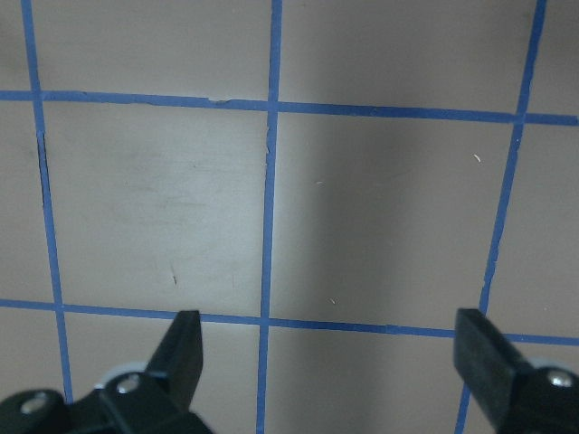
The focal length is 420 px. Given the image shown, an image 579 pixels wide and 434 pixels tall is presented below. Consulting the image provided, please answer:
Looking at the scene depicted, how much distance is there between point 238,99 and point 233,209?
0.367 ft

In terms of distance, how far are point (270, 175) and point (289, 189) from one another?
2.4cm

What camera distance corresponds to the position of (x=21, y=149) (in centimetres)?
43.9

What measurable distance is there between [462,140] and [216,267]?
287 mm

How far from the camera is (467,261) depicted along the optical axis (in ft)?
1.473

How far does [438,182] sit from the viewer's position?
0.428 meters

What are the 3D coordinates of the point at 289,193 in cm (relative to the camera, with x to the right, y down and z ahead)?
(-0.8, -2.3, 43.8)

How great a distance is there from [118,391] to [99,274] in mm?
420

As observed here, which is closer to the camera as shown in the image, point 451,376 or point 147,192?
point 147,192

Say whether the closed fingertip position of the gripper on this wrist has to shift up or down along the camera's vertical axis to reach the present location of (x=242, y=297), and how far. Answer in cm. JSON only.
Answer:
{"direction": "down", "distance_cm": 5.3}

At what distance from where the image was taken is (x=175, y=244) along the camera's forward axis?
460 millimetres

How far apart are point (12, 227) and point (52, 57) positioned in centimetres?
19.0

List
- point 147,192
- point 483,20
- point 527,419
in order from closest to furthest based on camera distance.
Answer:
point 527,419 → point 483,20 → point 147,192

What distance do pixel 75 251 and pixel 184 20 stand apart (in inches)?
10.74

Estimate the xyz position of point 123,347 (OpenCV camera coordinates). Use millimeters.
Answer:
(-204, 156, 498)

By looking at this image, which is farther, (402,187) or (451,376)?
(451,376)

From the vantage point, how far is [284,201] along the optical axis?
0.441 m

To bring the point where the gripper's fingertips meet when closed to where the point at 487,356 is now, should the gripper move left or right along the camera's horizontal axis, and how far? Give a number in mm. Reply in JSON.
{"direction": "right", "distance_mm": 42}

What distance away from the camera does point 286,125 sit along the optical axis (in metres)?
0.420

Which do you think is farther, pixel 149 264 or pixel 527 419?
pixel 149 264

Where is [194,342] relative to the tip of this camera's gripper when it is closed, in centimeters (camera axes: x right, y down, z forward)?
(-4.4, 0.2, -2.5)

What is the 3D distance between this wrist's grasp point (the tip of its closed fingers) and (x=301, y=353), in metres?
0.351

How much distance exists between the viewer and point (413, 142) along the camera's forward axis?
419mm

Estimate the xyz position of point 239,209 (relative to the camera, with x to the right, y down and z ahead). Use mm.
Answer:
(-61, -6, 446)

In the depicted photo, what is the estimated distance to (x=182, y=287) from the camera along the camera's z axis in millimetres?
473

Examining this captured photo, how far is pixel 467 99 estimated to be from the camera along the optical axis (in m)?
0.405

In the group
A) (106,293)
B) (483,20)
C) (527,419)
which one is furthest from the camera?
(106,293)
